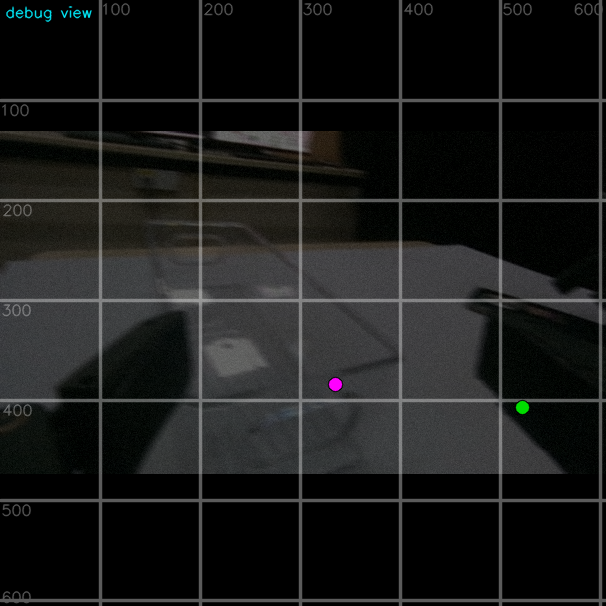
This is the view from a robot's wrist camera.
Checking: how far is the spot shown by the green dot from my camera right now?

Around 3.0 in

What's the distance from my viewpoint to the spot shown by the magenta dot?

Around 5.1 in

